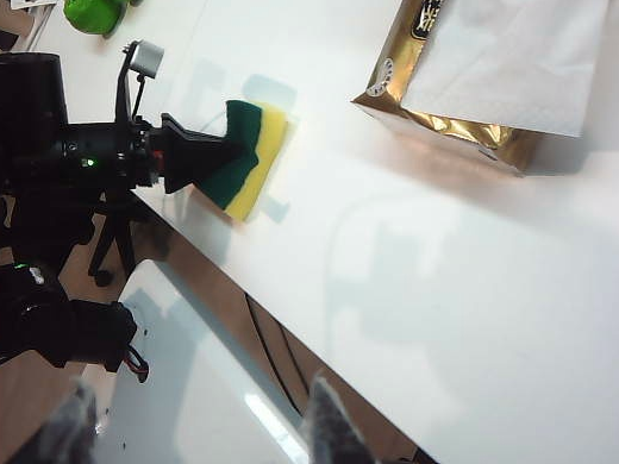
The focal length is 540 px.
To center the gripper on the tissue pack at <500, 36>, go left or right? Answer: right
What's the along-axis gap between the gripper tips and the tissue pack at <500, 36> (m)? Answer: about 0.214m
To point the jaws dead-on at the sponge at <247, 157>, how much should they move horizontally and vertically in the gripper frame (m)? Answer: 0.008m to the left, 0.160m down
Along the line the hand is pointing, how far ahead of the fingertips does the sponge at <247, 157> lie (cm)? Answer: about 36.5cm
